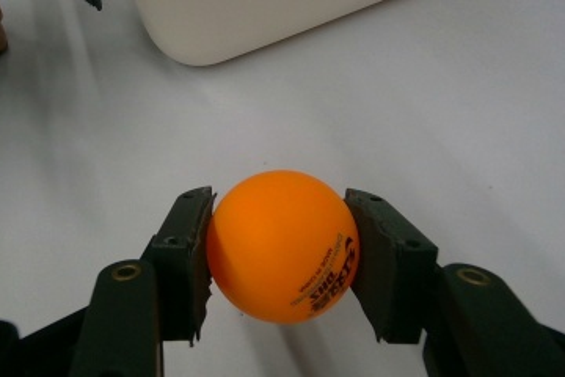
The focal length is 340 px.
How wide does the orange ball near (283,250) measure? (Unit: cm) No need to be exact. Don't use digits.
three centimetres

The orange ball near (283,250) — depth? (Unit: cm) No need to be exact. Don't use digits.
six centimetres

